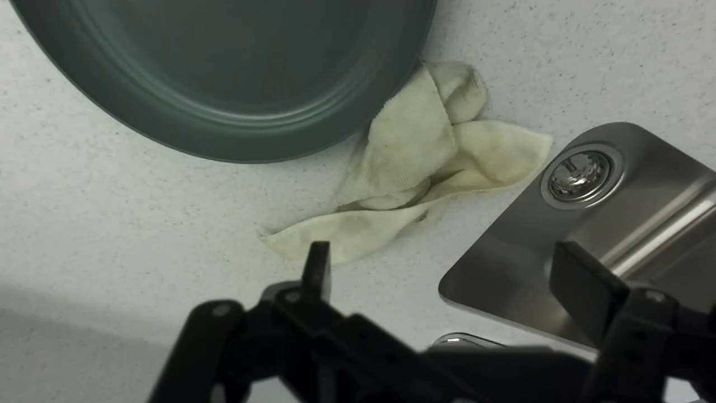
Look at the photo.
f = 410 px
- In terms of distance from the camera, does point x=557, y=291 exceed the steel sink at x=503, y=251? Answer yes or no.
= no
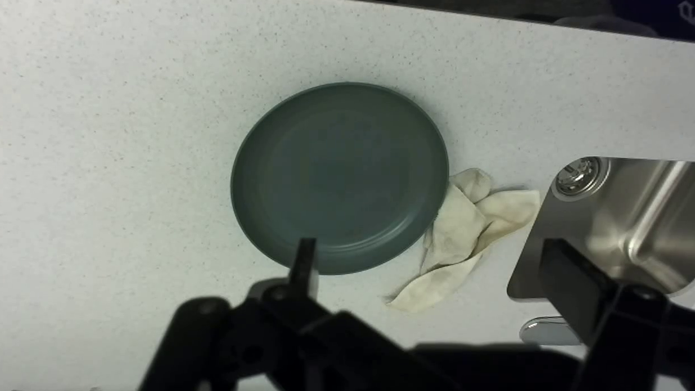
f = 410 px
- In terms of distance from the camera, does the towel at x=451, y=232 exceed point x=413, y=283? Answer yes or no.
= no
